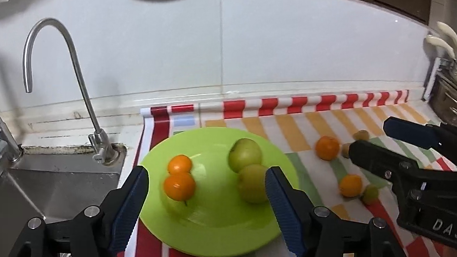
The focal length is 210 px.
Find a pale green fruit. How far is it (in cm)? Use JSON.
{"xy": [244, 153], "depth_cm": 27.4}
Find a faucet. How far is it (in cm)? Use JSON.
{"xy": [105, 155], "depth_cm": 32.2}
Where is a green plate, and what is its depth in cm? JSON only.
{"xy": [215, 224], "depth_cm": 22.9}
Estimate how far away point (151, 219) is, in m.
0.220
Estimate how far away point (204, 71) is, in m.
0.385
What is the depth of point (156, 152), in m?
0.314
